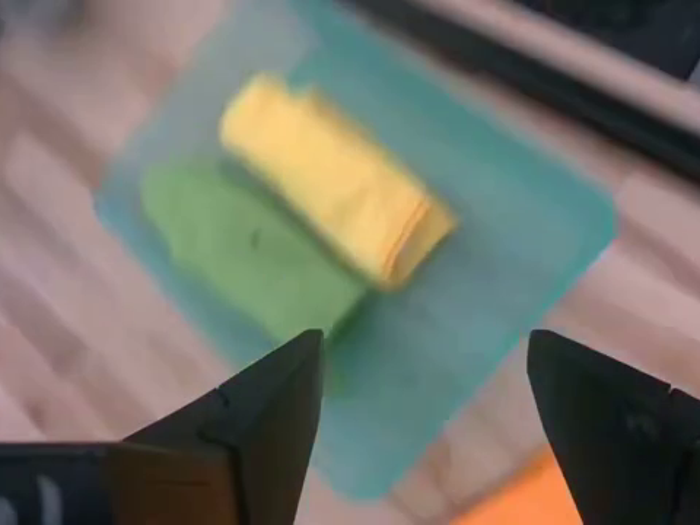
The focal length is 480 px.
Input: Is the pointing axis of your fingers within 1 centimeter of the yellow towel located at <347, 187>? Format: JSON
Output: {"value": false}
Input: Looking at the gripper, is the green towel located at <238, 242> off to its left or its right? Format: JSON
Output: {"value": "left"}
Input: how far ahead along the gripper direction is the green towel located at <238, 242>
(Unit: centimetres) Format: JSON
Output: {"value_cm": 17.4}
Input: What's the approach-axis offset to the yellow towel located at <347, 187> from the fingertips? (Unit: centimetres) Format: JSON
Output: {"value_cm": 16.9}
